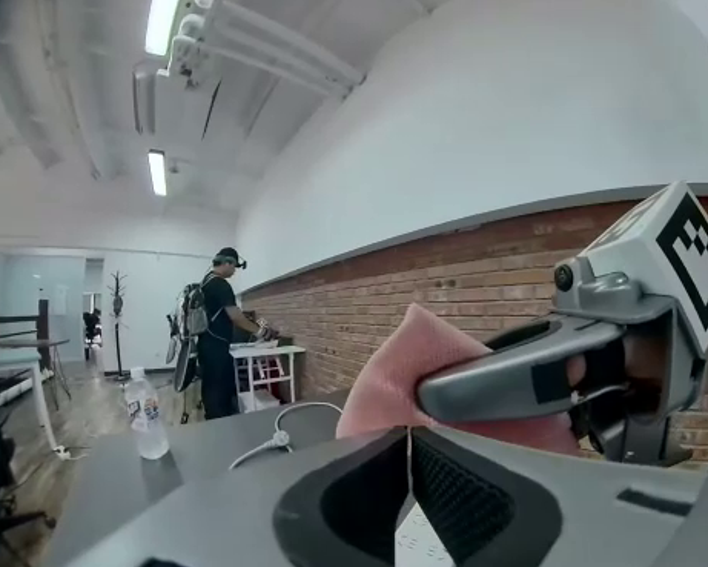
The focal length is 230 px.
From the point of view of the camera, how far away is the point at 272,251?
8.712 feet

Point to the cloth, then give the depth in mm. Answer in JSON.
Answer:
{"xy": [401, 371], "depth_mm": 112}

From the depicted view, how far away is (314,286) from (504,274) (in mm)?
1559

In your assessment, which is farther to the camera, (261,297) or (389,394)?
(261,297)

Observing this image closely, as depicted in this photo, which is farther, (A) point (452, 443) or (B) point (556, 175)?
(B) point (556, 175)

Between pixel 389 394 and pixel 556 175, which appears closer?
pixel 389 394

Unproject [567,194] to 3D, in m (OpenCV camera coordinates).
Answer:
(0.619, -0.297, 0.505)

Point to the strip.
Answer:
(424,553)

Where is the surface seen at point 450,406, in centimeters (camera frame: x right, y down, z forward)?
(4.2, 5.5, 8.9)

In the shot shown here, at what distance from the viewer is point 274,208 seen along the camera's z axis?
277.6 cm

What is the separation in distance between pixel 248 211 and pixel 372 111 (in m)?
3.350

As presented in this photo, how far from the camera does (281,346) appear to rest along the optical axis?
2268mm

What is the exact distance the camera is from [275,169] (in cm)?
301.4

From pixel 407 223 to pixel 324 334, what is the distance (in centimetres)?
115.0

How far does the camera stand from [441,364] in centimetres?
10.9

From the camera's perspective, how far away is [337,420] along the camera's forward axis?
0.633m

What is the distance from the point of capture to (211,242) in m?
4.731

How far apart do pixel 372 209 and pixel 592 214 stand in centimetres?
100.7

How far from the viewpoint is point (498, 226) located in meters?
0.805
